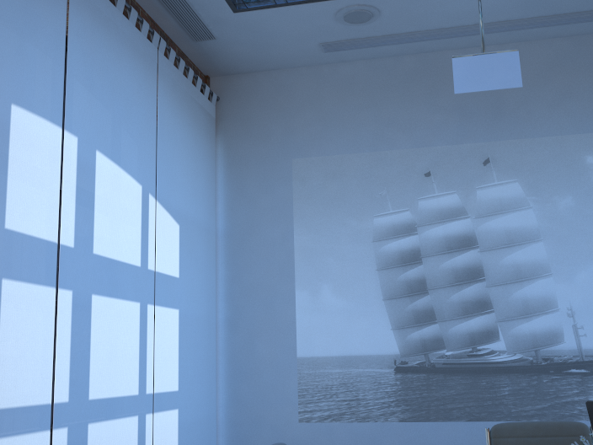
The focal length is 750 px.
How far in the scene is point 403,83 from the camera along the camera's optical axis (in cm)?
680

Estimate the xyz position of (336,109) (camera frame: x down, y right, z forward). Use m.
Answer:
(-1.05, 0.37, 6.89)

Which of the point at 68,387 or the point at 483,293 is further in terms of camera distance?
the point at 483,293

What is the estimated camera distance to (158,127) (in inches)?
224

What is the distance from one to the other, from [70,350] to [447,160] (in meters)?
3.74

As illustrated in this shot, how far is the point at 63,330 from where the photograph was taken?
417cm

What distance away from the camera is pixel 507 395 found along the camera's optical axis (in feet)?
20.1

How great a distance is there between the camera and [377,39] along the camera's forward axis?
254 inches

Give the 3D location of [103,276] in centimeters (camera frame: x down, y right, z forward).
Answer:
(34, -121, 467)

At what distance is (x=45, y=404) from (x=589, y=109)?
4.93 meters

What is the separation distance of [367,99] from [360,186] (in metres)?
0.82

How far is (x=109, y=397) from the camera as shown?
4.64m

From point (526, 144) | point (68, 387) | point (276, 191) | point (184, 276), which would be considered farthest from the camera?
point (276, 191)

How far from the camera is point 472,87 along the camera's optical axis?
5.31 meters

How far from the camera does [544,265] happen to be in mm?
6242

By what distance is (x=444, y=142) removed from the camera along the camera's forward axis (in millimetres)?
6615

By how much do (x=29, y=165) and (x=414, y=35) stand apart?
3.71 meters

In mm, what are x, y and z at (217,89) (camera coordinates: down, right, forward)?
(-1283, -762, 7199)

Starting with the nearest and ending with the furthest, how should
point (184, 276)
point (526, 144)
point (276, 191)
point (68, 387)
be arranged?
point (68, 387) < point (184, 276) < point (526, 144) < point (276, 191)

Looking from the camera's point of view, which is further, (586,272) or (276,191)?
(276,191)

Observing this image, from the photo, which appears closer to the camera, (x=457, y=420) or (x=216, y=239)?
(x=457, y=420)

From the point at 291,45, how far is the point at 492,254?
8.26 feet

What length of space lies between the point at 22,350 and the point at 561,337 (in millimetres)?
4260
